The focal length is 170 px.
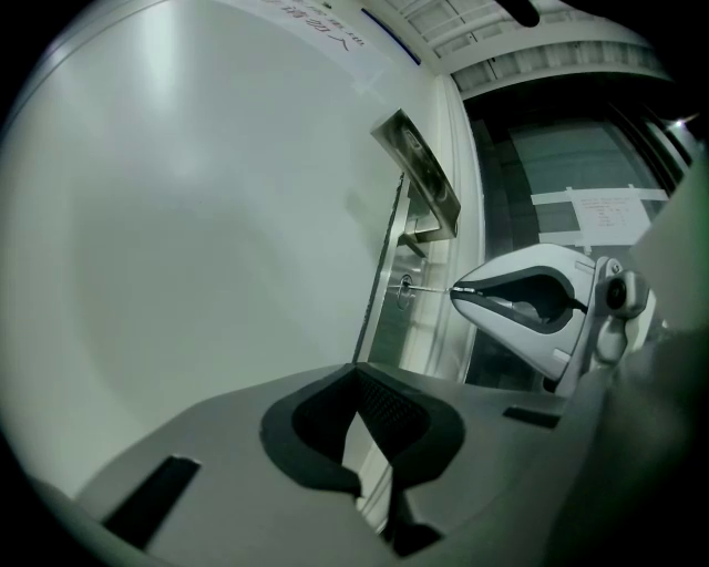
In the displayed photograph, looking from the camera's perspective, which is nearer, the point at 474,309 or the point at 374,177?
the point at 474,309

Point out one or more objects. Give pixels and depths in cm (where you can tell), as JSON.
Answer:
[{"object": "lock", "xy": [407, 291], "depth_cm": 17.7}, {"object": "thin metal key", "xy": [430, 289]}]

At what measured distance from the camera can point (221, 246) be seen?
81 mm

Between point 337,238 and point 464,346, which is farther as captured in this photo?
point 464,346

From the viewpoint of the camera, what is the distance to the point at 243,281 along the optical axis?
0.297ft

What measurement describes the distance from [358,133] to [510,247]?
0.509 meters

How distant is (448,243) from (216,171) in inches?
10.13

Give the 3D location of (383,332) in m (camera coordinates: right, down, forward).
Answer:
(0.028, 0.049, 0.158)

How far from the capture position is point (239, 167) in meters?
0.083

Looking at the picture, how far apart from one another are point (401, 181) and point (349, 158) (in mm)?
82

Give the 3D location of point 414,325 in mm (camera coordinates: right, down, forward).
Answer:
(73, 52, 195)

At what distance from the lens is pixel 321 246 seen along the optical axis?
0.124 meters

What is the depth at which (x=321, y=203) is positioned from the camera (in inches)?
4.83

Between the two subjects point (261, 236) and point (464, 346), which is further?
point (464, 346)

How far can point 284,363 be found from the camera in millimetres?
106

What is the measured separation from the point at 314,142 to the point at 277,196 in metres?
0.063

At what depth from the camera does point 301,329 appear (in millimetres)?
116

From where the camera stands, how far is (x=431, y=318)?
19.6cm
